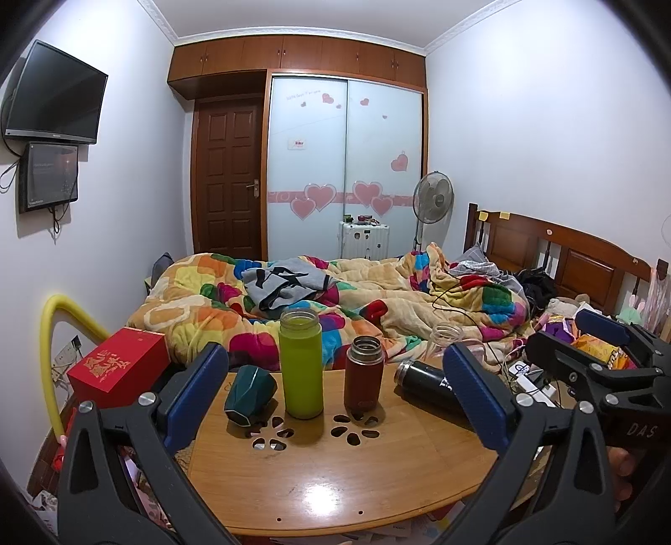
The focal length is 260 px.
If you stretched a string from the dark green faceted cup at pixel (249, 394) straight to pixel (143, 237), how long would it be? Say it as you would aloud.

Two hundred two centimetres.

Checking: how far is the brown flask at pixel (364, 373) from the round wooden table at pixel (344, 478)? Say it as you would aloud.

Sixteen centimetres.

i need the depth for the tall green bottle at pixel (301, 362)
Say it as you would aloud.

Thirty-four centimetres.

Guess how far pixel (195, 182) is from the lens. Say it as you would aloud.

Two hundred fifty-two centimetres.

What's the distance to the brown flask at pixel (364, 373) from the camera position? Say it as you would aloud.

Thirty-six centimetres.

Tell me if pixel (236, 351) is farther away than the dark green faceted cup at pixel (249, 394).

Yes.

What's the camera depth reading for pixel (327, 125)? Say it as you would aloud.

Two hundred eight centimetres.

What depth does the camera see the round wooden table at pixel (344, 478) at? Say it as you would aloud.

Twenty-six centimetres.

